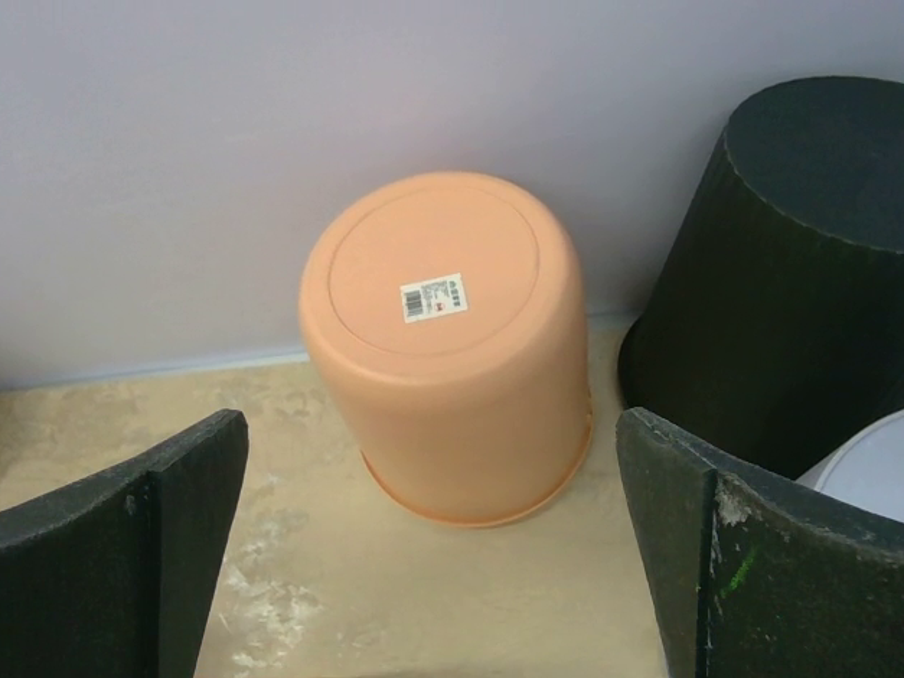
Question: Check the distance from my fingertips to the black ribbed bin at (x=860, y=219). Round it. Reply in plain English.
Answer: Measured from the fingertips, the black ribbed bin at (x=860, y=219) is 0.34 meters away.

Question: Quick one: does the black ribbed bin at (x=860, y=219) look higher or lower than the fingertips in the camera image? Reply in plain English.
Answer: In the camera image, the black ribbed bin at (x=860, y=219) appears higher than the fingertips.

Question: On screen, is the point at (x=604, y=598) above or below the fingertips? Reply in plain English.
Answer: The point at (x=604, y=598) appears below the fingertips in the photo.

